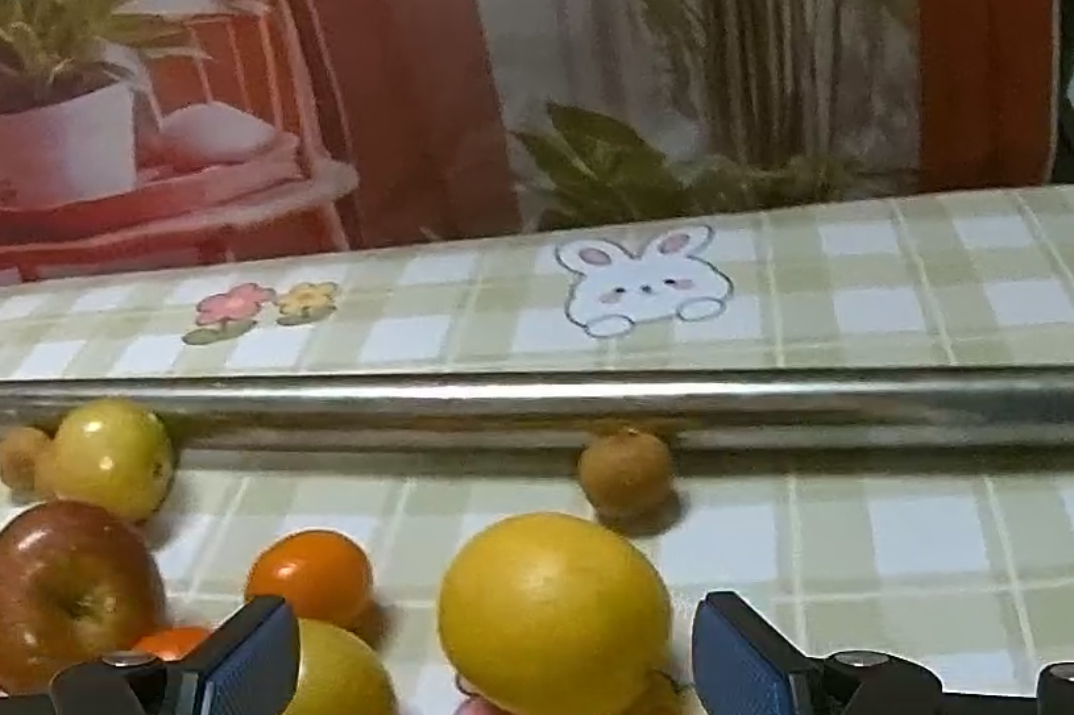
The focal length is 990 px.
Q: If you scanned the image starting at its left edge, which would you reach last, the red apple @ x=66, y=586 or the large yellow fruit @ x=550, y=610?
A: the large yellow fruit
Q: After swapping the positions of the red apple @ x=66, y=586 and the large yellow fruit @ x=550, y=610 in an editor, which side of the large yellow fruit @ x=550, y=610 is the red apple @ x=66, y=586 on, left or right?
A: right
